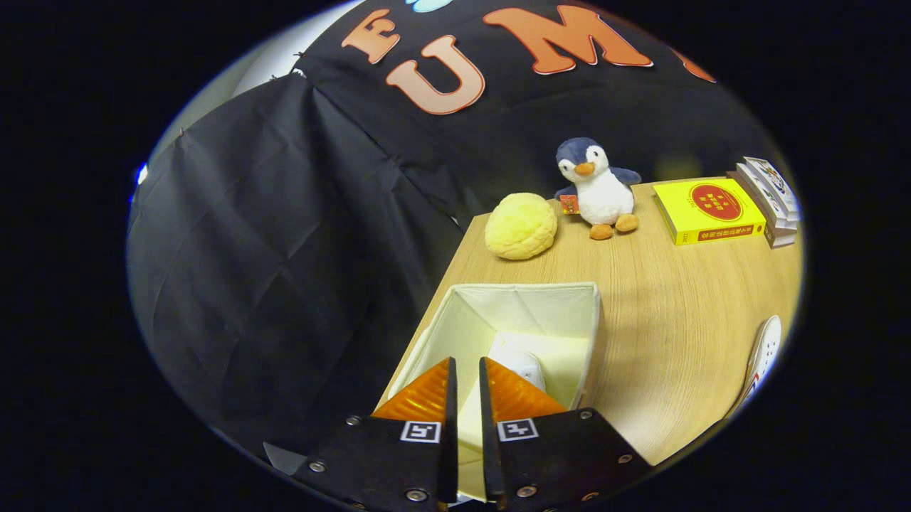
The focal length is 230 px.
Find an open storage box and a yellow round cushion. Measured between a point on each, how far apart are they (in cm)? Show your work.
Open storage box: at (563, 312), depth ≈ 26.5 cm
Yellow round cushion: at (520, 226), depth ≈ 45.2 cm
Gap across the image ≈ 15.6 cm
Depth gap = 45.2 - 26.5 = 18.7 cm
Total distance = sqrt(gap across the image^2 + depth gap^2) = sqrt(15.6^2 + 18.7^2) = 24.4 cm
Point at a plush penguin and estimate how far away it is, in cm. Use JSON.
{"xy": [596, 188], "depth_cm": 38.2}
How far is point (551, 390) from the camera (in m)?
0.282
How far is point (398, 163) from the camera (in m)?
0.866
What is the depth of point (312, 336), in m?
0.693
